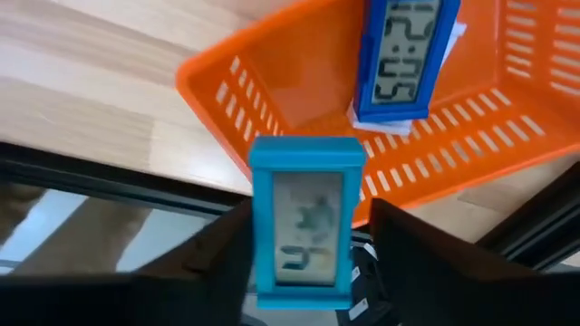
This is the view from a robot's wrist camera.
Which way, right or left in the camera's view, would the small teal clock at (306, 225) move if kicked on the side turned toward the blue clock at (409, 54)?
left
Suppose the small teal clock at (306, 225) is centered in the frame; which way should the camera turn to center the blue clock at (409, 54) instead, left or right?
right
